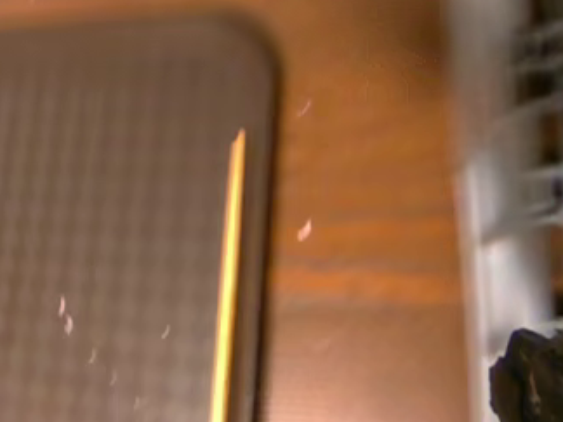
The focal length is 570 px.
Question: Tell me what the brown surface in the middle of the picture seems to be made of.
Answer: Wood, or something wood-grained.

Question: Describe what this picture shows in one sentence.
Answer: A thin, yellowish stick lies on a dark, textured mat or tray on a brown wooden surface, with a blurry whitish object along the right side.

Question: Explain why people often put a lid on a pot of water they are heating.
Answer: A lid traps heat and steam, so the water boils sooner.

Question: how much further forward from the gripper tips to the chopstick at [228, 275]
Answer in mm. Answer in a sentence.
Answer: Along where the gripper points, the separation between its tips and the chopstick at [228, 275] is 185 millimetres.

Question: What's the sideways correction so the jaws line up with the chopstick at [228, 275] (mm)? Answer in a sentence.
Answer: The left-right offset of the chopstick at [228, 275] with respect to the end effector is 8 millimetres right.

